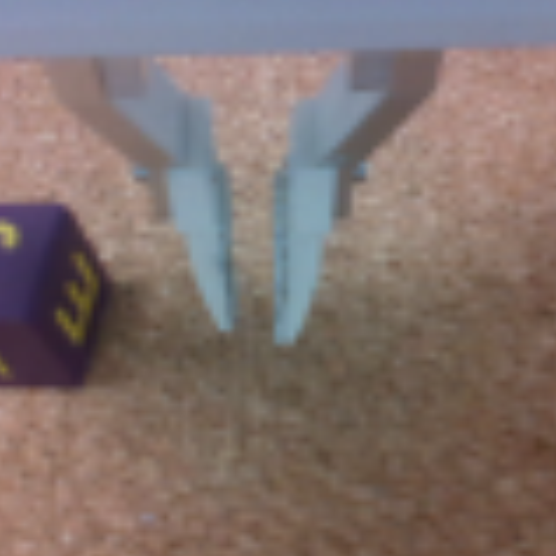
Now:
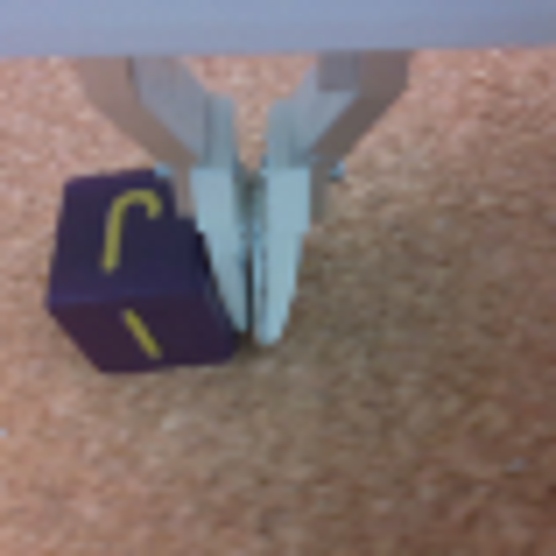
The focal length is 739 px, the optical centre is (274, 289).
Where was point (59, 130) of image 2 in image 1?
out of view
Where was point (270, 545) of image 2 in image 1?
out of view
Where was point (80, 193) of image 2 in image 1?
out of view
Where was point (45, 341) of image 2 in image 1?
out of view
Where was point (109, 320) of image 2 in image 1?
out of view
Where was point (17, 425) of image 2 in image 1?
out of view
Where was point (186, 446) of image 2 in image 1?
out of view
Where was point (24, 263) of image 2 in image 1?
out of view
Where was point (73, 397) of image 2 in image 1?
out of view
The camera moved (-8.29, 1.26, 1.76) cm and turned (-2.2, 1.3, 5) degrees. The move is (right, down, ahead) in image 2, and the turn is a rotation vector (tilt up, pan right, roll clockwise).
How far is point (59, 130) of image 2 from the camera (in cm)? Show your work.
In image 1: out of view, so can't triangulate
Depth ~ 22.9 cm
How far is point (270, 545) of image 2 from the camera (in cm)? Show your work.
In image 1: out of view, so can't triangulate
Depth ~ 15.4 cm
